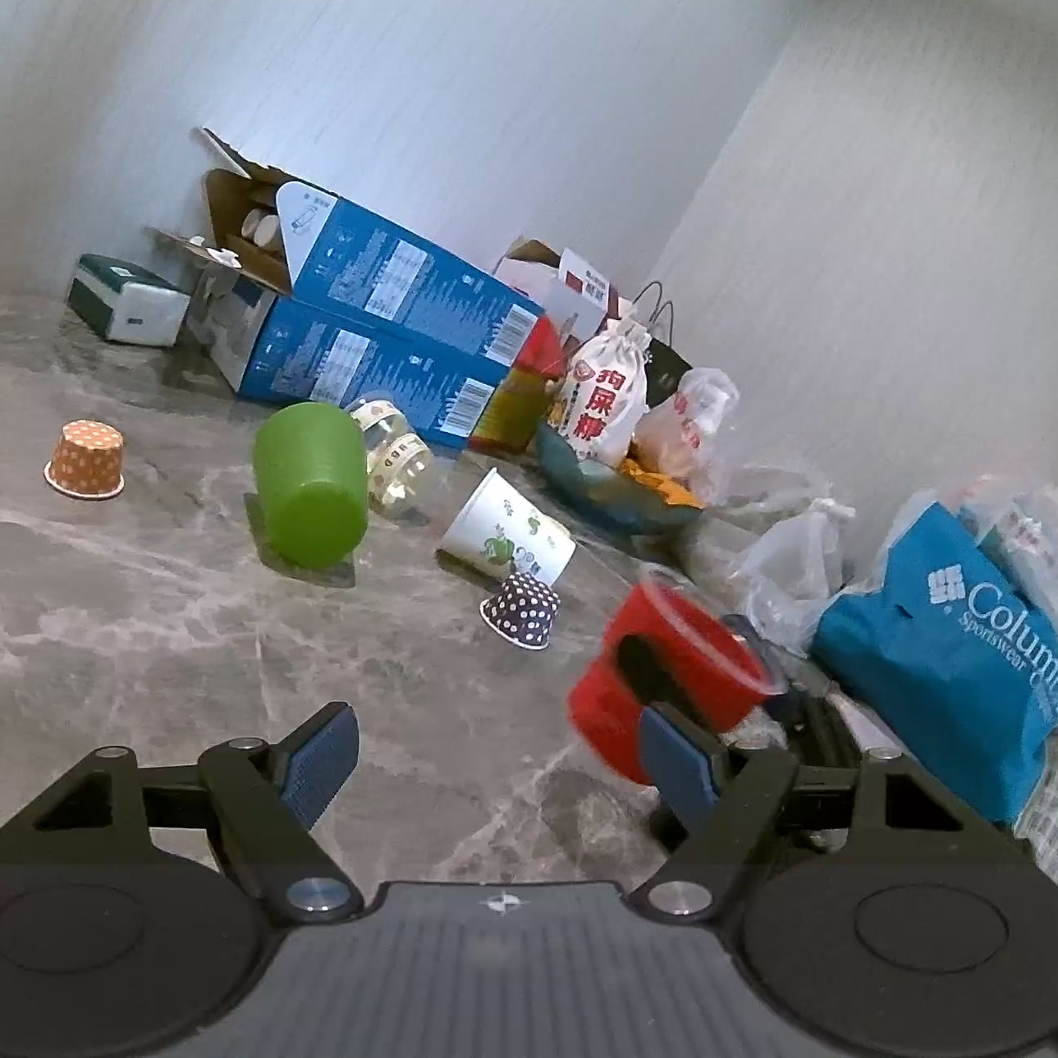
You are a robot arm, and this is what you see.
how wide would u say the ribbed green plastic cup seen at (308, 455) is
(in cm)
6.1 cm wide.
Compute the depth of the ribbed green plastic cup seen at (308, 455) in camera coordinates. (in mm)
Maybe 316 mm.
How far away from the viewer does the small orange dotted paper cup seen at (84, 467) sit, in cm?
Maybe 26.3 cm.
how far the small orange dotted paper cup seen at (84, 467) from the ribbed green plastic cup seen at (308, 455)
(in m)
Straight line: 0.124 m.
